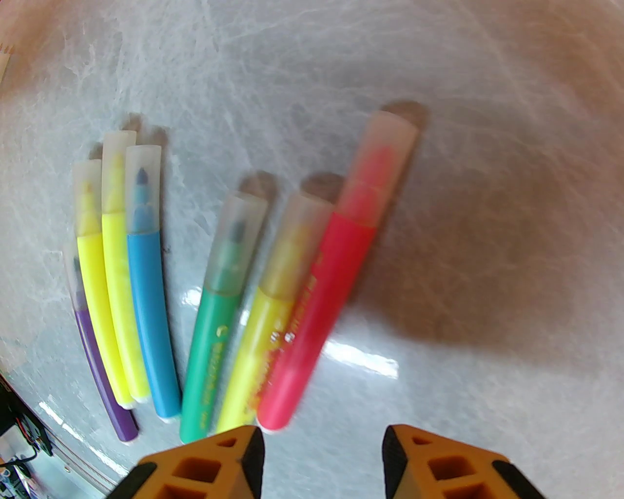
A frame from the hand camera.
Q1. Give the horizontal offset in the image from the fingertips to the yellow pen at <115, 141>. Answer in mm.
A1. Left by 87 millimeters

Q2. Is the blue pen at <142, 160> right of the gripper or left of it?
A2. Left

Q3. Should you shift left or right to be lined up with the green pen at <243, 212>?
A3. Left

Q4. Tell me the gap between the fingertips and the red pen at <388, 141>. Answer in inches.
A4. 3.7 inches

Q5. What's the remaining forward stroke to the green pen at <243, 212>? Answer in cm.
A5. 4.9 centimeters

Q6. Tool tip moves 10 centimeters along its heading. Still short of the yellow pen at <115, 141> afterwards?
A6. No

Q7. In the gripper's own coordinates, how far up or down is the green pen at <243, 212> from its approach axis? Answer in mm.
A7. Up by 52 millimeters

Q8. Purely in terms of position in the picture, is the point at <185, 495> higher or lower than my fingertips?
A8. Lower

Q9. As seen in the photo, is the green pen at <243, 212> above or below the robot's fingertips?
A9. Above

